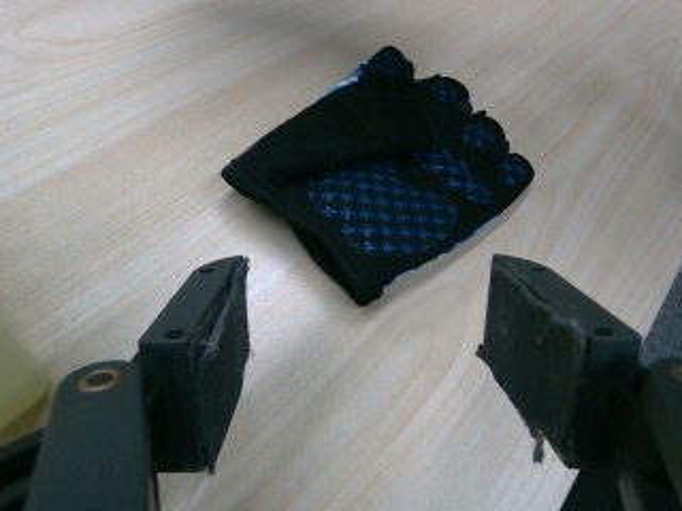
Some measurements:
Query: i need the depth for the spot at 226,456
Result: Around 123 millimeters
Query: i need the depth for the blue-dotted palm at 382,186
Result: Around 169 millimeters
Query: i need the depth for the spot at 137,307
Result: Around 138 millimeters
